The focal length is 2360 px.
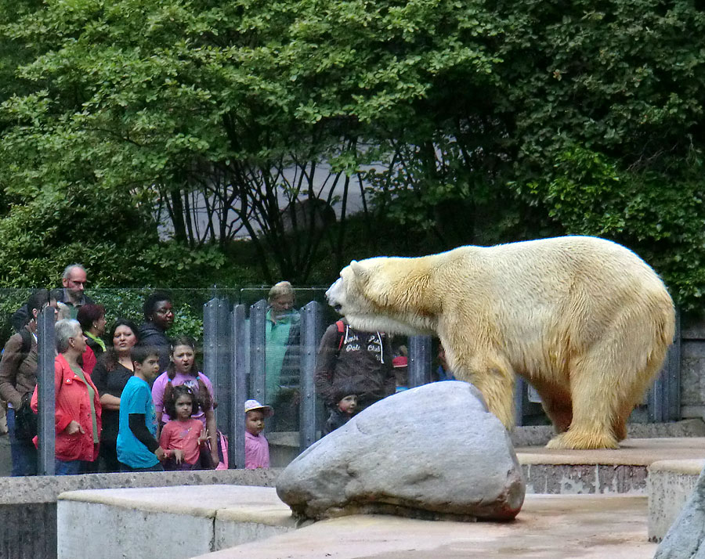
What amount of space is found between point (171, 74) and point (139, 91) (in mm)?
547

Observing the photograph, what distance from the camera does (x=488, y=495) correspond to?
33.8 ft

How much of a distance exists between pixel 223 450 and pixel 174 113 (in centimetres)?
1022

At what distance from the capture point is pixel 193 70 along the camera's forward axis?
27844 mm

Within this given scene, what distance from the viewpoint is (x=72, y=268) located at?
1878cm

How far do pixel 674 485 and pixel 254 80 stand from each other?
1857cm

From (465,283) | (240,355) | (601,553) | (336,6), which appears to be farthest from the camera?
(336,6)

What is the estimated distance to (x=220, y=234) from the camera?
34.0 meters

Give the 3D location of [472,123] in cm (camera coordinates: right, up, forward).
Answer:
(156, 203, 3062)

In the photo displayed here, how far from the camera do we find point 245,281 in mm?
31734

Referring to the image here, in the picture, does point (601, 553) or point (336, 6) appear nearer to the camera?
point (601, 553)

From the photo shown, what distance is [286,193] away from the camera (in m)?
32.4

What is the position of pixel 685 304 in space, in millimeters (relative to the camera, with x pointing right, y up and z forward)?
(3781, -281, 26844)

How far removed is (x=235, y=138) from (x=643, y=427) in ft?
23.3

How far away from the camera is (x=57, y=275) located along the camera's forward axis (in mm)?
30297

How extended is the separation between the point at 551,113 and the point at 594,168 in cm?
106

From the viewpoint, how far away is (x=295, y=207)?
113 ft

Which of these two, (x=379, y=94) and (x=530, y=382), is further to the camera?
(x=379, y=94)

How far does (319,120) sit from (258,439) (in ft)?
32.8

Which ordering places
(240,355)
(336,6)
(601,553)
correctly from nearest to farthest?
(601,553)
(240,355)
(336,6)

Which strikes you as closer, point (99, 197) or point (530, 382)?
point (530, 382)

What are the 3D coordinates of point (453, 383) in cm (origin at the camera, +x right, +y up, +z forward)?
(49, -50, 1141)

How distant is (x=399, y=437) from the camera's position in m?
10.9
